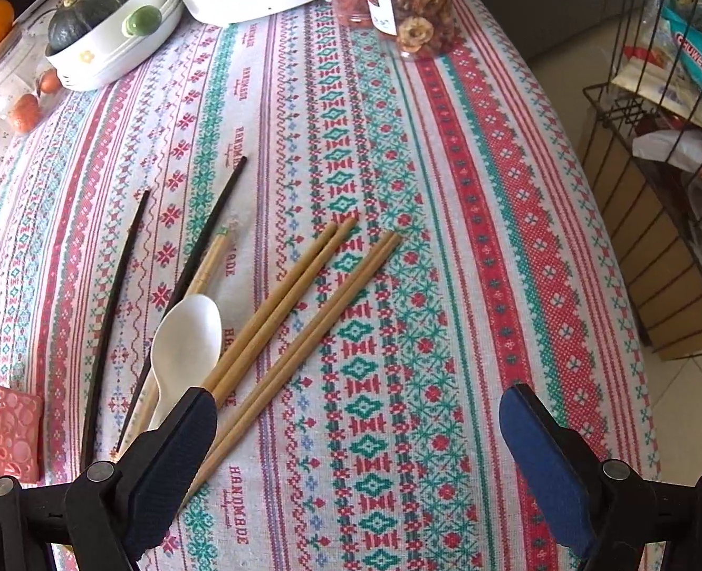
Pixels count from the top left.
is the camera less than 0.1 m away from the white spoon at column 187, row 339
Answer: no
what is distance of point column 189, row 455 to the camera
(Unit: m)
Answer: 0.090 m
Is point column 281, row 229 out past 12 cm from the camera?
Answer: yes
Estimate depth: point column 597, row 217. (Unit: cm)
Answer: 18.2 cm
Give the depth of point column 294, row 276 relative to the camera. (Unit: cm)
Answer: 20.1 cm
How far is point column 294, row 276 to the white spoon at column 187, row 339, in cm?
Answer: 6.6 cm
